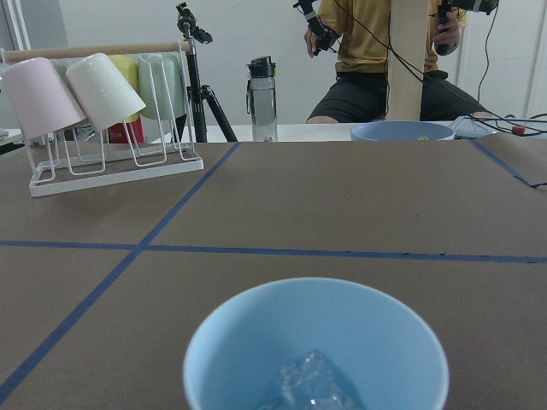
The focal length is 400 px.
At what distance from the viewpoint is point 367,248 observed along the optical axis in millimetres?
350

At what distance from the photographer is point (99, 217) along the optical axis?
0.441 metres

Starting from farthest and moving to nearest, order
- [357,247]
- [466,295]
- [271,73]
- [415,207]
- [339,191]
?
[271,73]
[339,191]
[415,207]
[357,247]
[466,295]

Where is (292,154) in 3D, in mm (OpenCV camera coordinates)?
(30, -86, 644)

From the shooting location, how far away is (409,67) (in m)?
1.181

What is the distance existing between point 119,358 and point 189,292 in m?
0.072

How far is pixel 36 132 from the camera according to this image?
1.556 feet

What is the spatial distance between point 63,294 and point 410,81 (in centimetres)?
114.6

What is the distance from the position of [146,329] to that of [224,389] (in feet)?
0.393

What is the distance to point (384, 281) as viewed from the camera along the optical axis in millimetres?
302

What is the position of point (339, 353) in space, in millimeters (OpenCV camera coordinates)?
(27, 61, 165)

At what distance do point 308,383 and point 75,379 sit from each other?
0.140 metres

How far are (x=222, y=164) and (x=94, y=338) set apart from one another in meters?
0.382

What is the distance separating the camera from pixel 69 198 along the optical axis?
0.499 metres

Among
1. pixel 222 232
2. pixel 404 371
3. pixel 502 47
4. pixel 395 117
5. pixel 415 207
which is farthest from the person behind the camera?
pixel 502 47

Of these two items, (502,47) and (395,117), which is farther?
(502,47)

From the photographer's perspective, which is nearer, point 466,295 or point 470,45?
point 466,295

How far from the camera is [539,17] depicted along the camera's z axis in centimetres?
221.3

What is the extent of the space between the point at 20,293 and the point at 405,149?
0.549 m

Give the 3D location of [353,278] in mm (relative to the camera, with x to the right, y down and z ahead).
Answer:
(61, 55, 307)

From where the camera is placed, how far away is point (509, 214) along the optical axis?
39.9cm

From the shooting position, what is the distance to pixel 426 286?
0.964 feet

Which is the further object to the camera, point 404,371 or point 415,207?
point 415,207
